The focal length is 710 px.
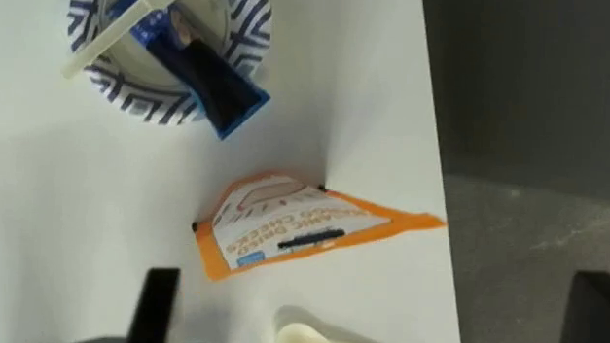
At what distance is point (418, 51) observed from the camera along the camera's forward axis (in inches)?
24.77

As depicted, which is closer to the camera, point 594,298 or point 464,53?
point 594,298

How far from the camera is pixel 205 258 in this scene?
1.722 feet

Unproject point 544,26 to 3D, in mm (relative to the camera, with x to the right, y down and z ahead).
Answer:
(262, -159, 836)

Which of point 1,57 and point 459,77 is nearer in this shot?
point 1,57

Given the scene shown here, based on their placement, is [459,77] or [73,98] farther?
[459,77]

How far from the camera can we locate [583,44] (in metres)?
0.799

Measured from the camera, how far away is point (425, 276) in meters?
0.688

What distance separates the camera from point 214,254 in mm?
509

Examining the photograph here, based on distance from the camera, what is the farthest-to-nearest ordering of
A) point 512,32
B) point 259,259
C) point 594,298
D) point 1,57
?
point 512,32
point 1,57
point 259,259
point 594,298

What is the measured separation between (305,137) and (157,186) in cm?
13.3

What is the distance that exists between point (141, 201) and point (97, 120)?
76mm

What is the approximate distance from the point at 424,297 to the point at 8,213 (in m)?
0.390

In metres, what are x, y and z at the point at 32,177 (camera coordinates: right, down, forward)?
(-0.217, 0.004, 0.551)

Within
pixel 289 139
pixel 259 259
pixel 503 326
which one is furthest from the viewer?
pixel 503 326

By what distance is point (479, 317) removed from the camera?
5.853 feet

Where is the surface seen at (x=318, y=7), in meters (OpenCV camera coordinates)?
(0.009, -0.132, 0.592)

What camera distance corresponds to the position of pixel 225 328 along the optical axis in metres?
0.636

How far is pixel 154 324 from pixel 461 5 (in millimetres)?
867

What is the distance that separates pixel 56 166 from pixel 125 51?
10.7cm

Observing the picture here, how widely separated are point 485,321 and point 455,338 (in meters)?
1.136

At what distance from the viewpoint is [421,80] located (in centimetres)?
63.7

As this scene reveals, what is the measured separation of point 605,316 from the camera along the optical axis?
0.147m
